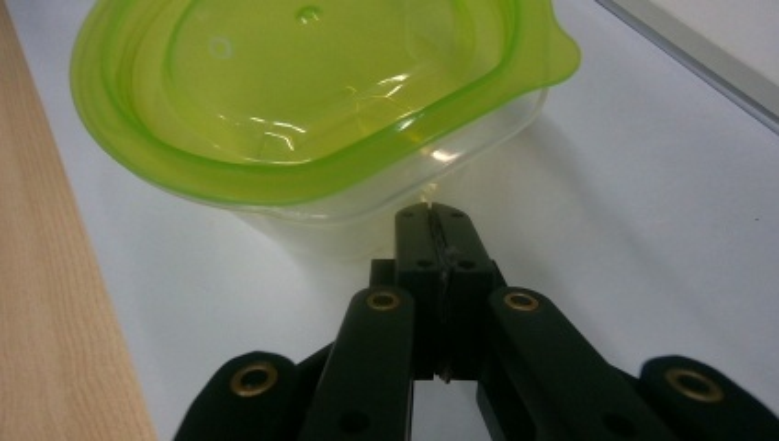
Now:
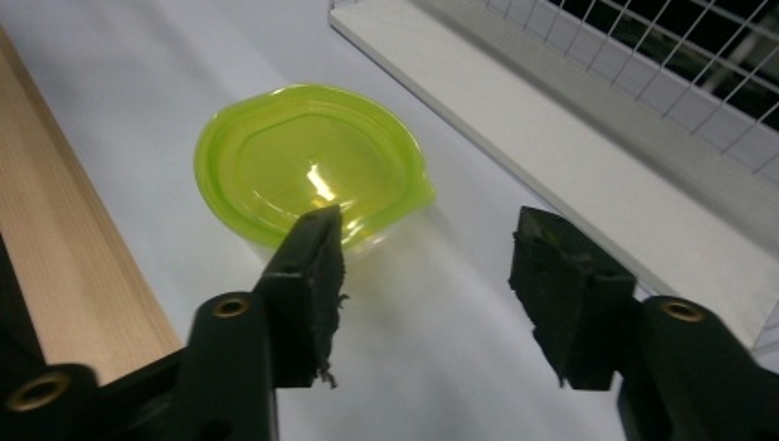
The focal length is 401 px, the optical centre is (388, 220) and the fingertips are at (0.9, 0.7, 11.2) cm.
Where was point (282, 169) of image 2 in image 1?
[254, 58]
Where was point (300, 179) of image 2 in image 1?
[294, 61]
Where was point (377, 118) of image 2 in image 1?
out of view
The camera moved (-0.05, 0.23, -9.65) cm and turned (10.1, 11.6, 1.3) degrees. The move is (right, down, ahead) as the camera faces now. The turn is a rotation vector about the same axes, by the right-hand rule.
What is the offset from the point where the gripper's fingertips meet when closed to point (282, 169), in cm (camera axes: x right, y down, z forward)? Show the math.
In image 1: (254, 58)
Lens distortion: small
With the camera's turn undone = (254, 58) rotated by (-10.1, -11.6, -1.3) degrees = (163, 129)
Disparity in x = 163 - 282 = -119 px
Pixels from centre = 163 - 388 = -225 px
Depth = (focal length * move right - pixels from centre * move ahead) / disparity = (401 * (-0.05) - (-225) * (-9.65)) / (-119) = (-20.05 - 2171.25) / (-119) = -2191.3 / (-119) = 18.4 cm
Right of the camera = (x - centre x) * depth / focal length = (282 - 388) * 18.4 / 401 = -4.9 cm
Down from the camera = (y - centre y) * depth / focal length = (169 - 220) * 18.4 / 401 = -2.3 cm
From the fingertips = (right, down, depth) - fingertips = (-4.9, -2.3, 18.4) - (0.9, 0.7, 11.2) = (-5.8, -3.0, 7.2) cm
Would the fingertips close on that exact spot? no
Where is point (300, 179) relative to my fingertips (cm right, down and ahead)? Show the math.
In image 1: (294, 61)
Lens distortion: small
With the camera's turn undone = (294, 61) rotated by (-10.1, -11.6, -1.3) degrees = (207, 133)
Disparity in x = 207 - 300 = -93 px
Pixels from centre = 207 - 388 = -181 px
Depth = (focal length * move right - pixels from centre * move ahead) / disparity = (401 * (-0.05) - (-181) * (-9.65)) / (-93) = (-20.05 - 1746.65) / (-93) = -1766.7 / (-93) = 19.0 cm
Right of the camera = (x - centre x) * depth / focal length = (300 - 388) * 19.0 / 401 = -4.2 cm
Down from the camera = (y - centre y) * depth / focal length = (179 - 220) * 19.0 / 401 = -1.9 cm
From the fingertips = (right, down, depth) - fingertips = (-4.2, -1.9, 19.0) - (0.9, 0.7, 11.2) = (-5.1, -2.6, 7.8) cm
Would the fingertips close on that exact spot? no
